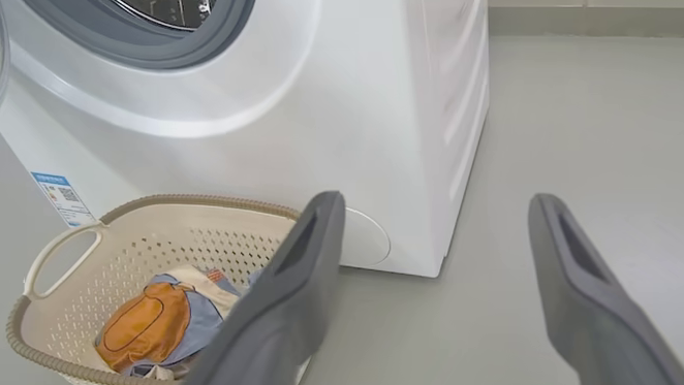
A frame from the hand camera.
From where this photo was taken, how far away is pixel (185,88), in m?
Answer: I'd estimate 0.603 m.
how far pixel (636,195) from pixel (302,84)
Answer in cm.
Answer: It's about 52.9 cm.
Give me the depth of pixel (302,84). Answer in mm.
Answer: Looks like 512 mm.
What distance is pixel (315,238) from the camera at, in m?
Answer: Its depth is about 0.096 m.
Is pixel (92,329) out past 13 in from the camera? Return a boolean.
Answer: true
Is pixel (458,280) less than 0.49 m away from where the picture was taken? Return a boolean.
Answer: false
